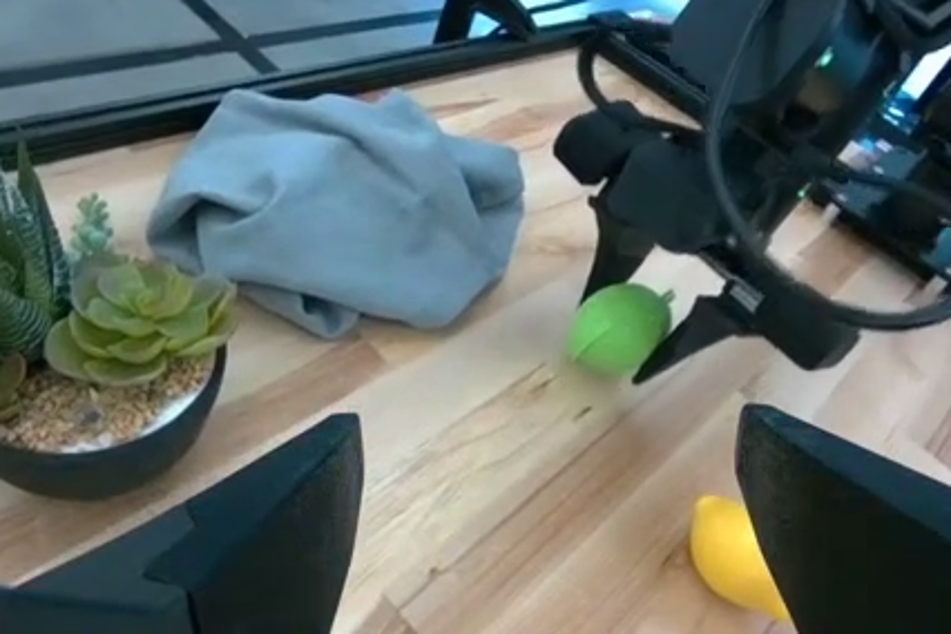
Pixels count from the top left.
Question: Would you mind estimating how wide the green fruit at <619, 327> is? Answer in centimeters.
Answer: approximately 5.0 cm

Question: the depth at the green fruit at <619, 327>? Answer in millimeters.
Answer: approximately 395 mm

